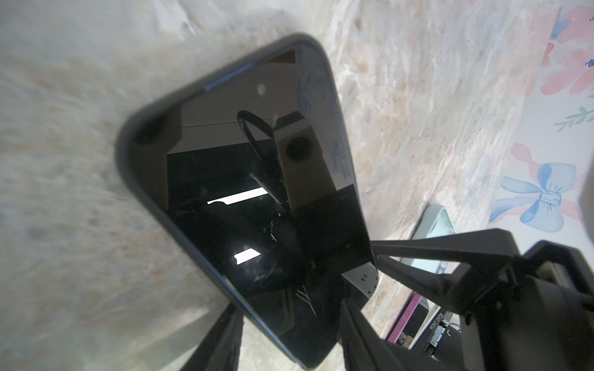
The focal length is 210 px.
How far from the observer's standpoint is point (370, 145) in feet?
0.411

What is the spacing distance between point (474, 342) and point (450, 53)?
0.604 ft

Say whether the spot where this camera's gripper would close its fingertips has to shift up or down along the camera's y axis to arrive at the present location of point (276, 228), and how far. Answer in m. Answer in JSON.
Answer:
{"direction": "up", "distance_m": 0.035}

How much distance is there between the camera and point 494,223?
1.719 ft

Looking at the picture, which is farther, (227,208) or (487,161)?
(487,161)

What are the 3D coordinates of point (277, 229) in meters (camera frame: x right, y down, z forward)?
(-0.006, 0.016, 0.093)

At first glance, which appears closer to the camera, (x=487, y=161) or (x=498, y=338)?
(x=498, y=338)

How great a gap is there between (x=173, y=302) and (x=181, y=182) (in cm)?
4.4

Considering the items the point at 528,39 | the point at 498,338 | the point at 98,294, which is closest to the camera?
the point at 98,294

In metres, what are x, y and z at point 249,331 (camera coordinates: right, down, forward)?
(-0.021, 0.067, 0.106)

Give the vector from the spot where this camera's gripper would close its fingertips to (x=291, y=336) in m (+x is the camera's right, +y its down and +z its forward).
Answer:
(0.001, 0.023, 0.017)

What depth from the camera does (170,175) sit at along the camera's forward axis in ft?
0.209

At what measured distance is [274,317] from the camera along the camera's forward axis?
10.2 centimetres

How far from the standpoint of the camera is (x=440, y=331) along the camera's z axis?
382 millimetres

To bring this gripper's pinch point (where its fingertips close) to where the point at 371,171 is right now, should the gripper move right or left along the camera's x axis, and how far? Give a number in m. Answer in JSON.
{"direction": "right", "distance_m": 0.052}

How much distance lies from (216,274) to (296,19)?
96mm

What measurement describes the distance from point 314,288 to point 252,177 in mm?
71

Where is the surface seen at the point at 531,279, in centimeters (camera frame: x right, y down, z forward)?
(11.6, 4.0, 10.0)

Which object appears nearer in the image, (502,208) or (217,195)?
(217,195)

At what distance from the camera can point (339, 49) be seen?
0.303 ft

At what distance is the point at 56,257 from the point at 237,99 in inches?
2.56

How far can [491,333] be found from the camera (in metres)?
0.119

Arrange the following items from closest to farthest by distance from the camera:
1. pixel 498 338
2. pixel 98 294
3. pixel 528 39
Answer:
1. pixel 98 294
2. pixel 498 338
3. pixel 528 39

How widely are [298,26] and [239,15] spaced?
0.077 ft

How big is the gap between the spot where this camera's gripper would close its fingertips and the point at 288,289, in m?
0.011

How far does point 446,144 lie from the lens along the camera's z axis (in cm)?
19.9

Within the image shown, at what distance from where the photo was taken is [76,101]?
0.050 m
